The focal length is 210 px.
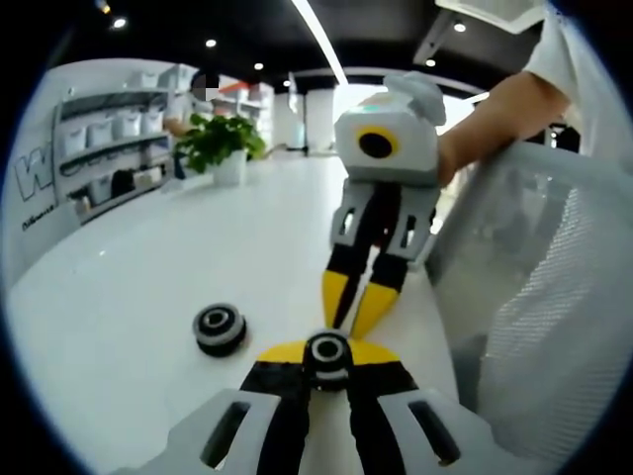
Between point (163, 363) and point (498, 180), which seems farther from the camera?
point (498, 180)

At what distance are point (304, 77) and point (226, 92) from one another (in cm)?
246.8

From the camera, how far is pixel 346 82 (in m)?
3.93

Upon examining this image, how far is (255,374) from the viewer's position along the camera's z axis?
0.222 ft

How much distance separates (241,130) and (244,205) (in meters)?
0.36

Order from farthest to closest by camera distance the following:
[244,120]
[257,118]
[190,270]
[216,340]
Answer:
[257,118] → [244,120] → [190,270] → [216,340]

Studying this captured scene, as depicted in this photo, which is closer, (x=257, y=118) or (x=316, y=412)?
(x=316, y=412)

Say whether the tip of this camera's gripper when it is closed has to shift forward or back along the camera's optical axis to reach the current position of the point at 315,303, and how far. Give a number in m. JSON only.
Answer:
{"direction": "forward", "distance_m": 0.070}

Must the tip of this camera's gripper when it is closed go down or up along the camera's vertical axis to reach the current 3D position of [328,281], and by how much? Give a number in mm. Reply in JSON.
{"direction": "up", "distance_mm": 31}

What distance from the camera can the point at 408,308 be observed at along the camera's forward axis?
0.577ft

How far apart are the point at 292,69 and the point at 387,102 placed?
5052mm

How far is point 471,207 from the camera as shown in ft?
0.69

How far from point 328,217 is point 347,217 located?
0.22 m

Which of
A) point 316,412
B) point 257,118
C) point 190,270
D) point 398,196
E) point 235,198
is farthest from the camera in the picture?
point 257,118

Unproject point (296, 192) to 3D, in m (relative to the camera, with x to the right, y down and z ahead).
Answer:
(-0.076, -0.142, 0.571)

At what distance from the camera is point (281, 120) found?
4474 mm

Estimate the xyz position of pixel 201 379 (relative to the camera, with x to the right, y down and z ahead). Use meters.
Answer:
(-0.085, 0.095, 0.106)

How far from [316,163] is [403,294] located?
1.25 m

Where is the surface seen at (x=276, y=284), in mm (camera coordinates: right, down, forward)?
(-48, 42, 210)

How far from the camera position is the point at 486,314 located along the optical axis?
0.14m

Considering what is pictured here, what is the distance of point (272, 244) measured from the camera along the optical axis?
288 millimetres

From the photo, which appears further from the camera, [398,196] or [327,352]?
[398,196]

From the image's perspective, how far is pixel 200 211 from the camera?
44.8cm

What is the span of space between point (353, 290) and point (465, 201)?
7.50 inches

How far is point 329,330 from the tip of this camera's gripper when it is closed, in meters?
0.02

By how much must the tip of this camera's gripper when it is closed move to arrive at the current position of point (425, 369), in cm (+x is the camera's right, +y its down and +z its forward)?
(6.9, 3.1, 0.2)

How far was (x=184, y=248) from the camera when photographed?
275 mm
